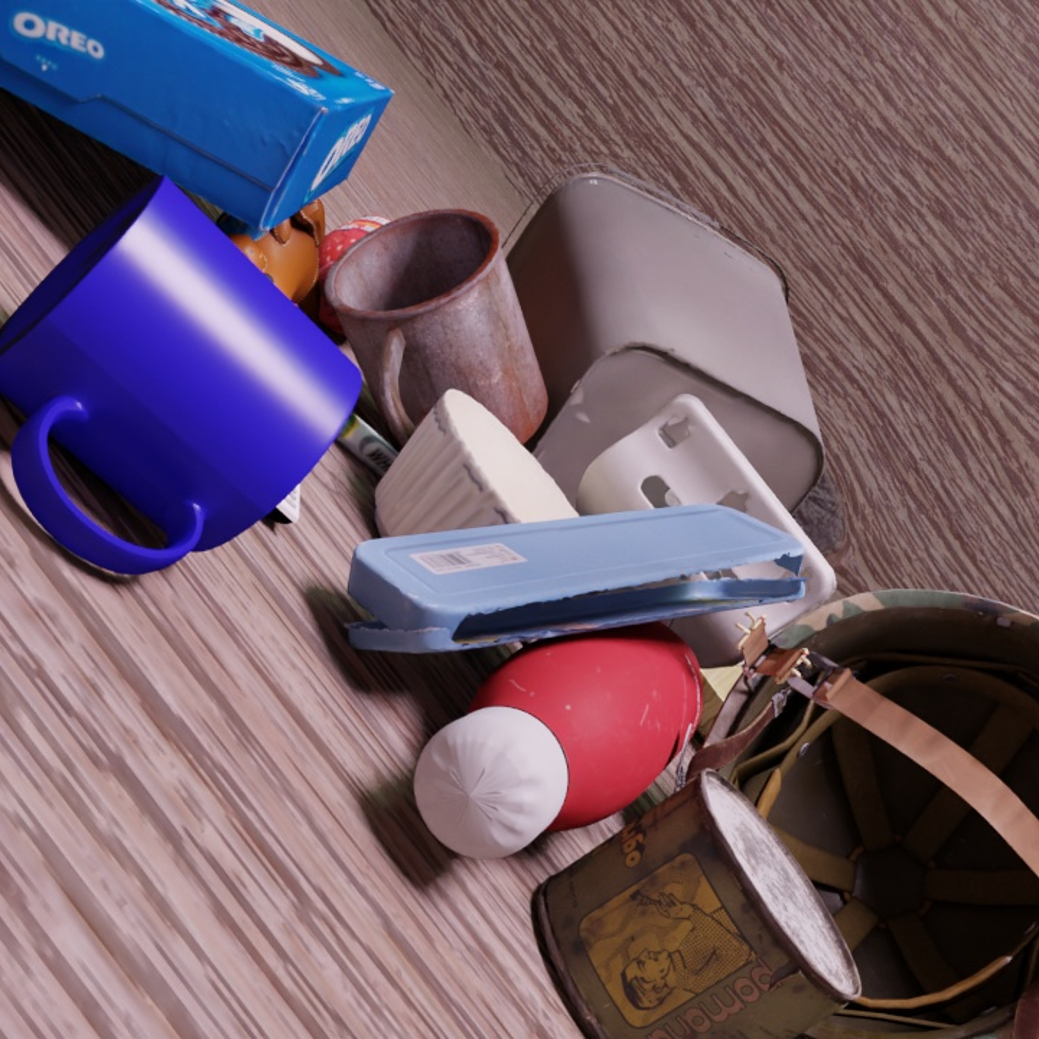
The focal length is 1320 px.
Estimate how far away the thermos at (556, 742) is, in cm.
50.3
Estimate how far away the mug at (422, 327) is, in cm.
66.4
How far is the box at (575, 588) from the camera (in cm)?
52.5
